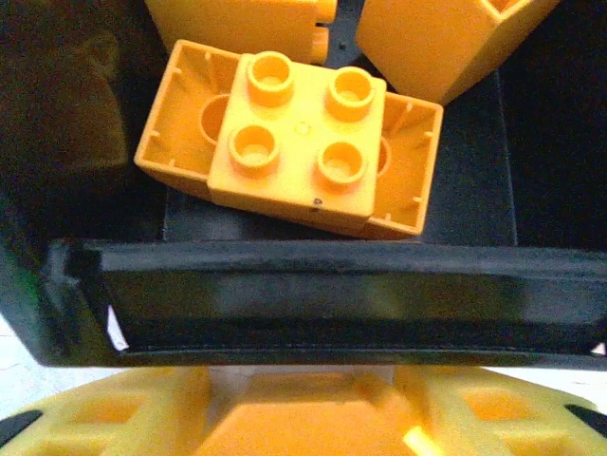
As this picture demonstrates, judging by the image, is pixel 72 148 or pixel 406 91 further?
pixel 406 91

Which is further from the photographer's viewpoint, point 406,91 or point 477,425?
point 406,91

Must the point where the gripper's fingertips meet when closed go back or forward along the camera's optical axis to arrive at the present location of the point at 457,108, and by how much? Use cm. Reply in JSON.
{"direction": "forward", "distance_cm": 1.8}

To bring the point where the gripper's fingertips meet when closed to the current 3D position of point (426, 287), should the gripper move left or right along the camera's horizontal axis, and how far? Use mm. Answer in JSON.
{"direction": "right", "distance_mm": 20}

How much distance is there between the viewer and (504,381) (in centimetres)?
7.1

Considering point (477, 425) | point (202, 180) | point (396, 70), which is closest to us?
point (477, 425)

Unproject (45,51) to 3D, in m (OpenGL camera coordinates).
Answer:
(-0.037, 0.026, -0.054)

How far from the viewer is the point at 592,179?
0.078 metres

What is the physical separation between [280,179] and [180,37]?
51 millimetres

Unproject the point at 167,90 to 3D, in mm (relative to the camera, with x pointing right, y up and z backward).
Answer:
(-29, 30, -81)

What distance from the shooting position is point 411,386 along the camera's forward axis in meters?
0.080

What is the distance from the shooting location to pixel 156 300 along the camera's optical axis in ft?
0.191

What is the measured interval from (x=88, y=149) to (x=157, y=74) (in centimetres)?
4.0

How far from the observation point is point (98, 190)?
0.068 meters

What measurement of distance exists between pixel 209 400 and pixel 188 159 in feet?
0.193

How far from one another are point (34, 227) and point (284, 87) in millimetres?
48

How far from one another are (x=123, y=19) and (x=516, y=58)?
0.101 metres

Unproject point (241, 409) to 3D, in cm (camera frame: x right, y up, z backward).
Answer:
(-1.0, -3.1, -6.3)

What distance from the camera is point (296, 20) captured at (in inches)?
3.35

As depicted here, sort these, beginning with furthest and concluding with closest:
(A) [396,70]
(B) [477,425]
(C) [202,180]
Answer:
1. (A) [396,70]
2. (C) [202,180]
3. (B) [477,425]

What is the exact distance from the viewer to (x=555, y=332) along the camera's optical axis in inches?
2.59

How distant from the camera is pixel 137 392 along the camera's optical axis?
0.228 ft

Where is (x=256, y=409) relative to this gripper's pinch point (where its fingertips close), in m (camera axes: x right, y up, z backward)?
(-0.008, 0.005, 0.031)

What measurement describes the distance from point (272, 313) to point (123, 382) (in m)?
0.036

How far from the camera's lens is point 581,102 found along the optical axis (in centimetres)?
8.1

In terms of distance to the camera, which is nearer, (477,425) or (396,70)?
(477,425)

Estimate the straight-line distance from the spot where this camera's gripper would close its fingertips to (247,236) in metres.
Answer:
0.037
